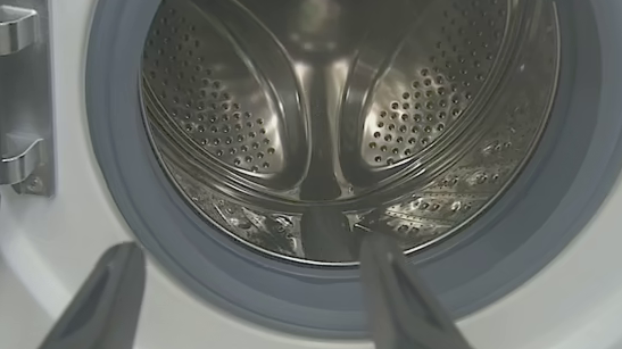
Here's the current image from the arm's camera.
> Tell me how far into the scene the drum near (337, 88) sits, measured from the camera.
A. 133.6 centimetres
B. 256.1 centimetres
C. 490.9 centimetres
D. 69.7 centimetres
D
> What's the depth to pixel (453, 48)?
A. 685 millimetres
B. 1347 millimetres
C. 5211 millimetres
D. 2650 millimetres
A
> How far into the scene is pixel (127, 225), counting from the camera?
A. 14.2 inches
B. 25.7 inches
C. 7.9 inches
A
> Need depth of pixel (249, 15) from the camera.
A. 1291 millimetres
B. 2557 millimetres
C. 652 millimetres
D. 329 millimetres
C
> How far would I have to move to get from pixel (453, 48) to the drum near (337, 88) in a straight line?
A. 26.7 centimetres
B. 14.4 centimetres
B
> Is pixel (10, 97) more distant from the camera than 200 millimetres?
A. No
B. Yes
B
